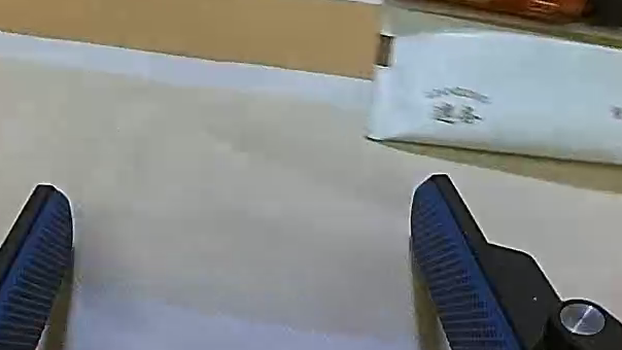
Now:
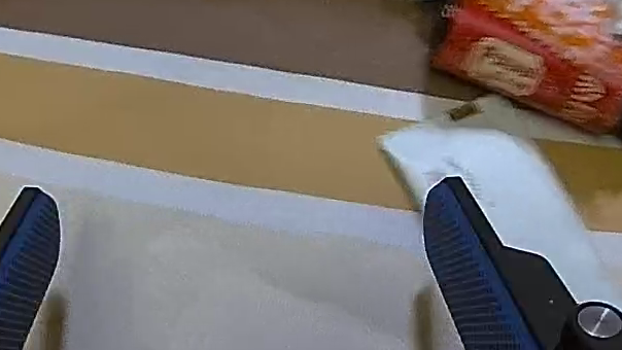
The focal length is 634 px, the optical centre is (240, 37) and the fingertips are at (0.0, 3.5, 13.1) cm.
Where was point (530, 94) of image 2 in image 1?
out of view
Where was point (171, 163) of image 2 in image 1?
[147, 40]
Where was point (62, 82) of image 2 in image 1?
out of view
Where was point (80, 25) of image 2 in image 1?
out of view
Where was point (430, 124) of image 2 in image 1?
[392, 8]
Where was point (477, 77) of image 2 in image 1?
out of view
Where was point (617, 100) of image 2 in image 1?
out of view
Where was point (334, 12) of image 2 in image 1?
out of view
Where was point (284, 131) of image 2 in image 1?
[253, 13]
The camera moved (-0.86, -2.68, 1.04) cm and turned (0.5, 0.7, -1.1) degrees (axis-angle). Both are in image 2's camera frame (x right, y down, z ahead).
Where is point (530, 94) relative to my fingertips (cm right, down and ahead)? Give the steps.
In image 1: out of view, so can't triangulate
Estimated depth ≈ 14.0 cm
Right of the camera ≈ 7.0 cm
Down from the camera ≈ 1.4 cm
Offset = (right, down, depth) - fingertips = (7.0, 1.4, 14.0) - (0.0, 3.5, 13.1) = (7.0, -2.1, 0.9) cm
Would the fingertips close on that exact spot? no
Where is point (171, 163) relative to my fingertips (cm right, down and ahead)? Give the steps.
In image 1: (147, 40)
Lens distortion: small
Corrected for the turn = (147, 40) rotated by (-0.5, -0.7, 1.1) degrees = (139, 44)
Parallax in y = 44 - 163 = -119 px
Pixels from centre = 44 - 37 = 7 px
Depth = (focal length · move down - pixels from centre · move ahead) / parallax = (634 · (-2.68) - 7 · 1.04) / (-119) = (-1699.12 - 7.28) / (-119) = -1706.4 / (-119) = 14.3 cm
Right of the camera = (x - centre x) · depth / focal length = (171 - 240) · 14.3 / 634 = -1.6 cm
Down from the camera = (y - centre y) · depth / focal length = (163 - 37) · 14.3 / 634 = 2.8 cm
Offset = (right, down, depth) - fingertips = (-1.6, 2.8, 14.3) - (0.0, 3.5, 13.1) = (-1.6, -0.7, 1.2) cm
Would the fingertips close on that exact spot? maybe
